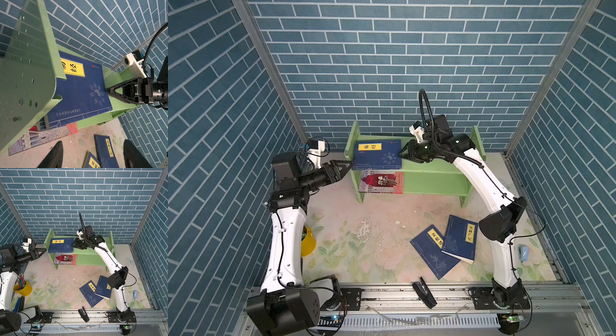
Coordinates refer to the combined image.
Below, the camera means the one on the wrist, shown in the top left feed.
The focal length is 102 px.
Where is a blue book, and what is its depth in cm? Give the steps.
Pixel: (80, 93)
Edge pixels: (64, 52), (81, 119)
Span in the image = √((81 − 64)² + (119 − 52)²) = 69 px
True span ≈ 13.3 cm
Depth = focal length × true span / span in the image = 102 × 13.3 / 69 = 19.7 cm
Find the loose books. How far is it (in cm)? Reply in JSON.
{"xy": [106, 151], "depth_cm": 57.6}
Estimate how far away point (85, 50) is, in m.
0.65
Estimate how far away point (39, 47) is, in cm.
12.5
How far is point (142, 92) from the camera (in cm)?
25.4
